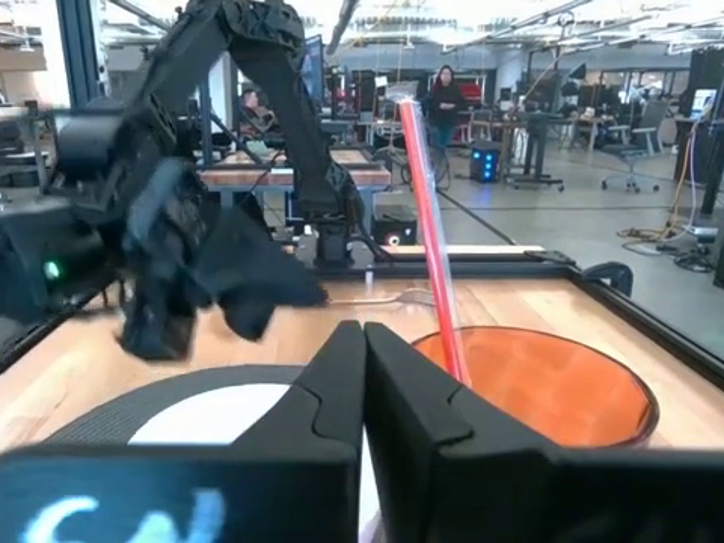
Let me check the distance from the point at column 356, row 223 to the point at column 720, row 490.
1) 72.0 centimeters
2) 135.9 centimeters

1

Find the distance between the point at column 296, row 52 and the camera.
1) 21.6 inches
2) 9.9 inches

1

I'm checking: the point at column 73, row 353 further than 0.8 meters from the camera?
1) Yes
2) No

2

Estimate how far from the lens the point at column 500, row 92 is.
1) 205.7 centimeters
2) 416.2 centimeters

2

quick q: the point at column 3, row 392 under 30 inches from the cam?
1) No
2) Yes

2

